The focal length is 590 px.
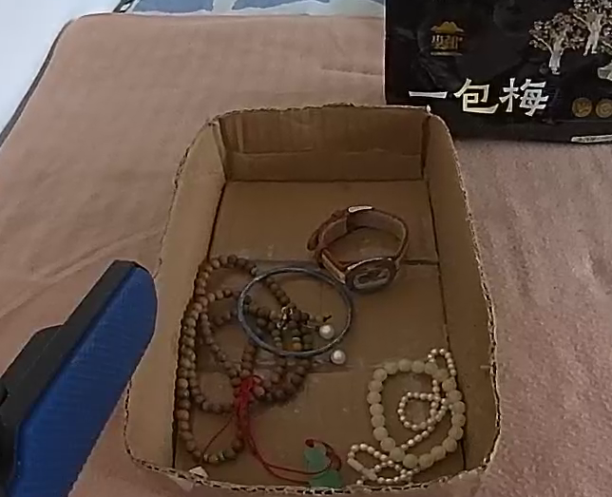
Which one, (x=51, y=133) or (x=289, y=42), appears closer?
(x=51, y=133)

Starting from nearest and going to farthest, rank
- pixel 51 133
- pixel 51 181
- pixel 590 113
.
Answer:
pixel 590 113, pixel 51 181, pixel 51 133

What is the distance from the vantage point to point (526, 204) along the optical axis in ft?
1.343

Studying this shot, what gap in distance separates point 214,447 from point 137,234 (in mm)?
178

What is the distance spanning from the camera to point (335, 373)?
33.3 cm

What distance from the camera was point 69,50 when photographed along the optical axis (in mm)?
577

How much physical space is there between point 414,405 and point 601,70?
0.291 m

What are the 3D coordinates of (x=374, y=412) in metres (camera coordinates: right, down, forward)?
(0.034, 0.090, 0.309)

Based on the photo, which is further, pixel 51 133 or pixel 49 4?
pixel 49 4

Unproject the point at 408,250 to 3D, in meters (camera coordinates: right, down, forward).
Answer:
(0.067, 0.002, 0.387)

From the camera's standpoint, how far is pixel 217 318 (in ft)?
1.178

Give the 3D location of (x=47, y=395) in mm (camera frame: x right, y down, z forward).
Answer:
(-41, 25, 85)

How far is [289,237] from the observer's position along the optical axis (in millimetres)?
404

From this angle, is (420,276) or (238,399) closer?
(238,399)

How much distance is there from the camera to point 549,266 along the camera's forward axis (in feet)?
1.213

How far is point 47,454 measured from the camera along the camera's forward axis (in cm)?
8.3

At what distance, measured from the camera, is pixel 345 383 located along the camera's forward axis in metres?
0.329

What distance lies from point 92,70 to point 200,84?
0.410 ft

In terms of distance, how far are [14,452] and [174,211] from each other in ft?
0.923

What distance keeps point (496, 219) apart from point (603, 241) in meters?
0.080

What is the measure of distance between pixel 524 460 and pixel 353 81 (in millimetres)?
370

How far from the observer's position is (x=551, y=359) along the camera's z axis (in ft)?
1.070

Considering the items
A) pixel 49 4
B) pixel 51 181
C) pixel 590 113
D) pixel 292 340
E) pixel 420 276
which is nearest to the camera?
pixel 292 340
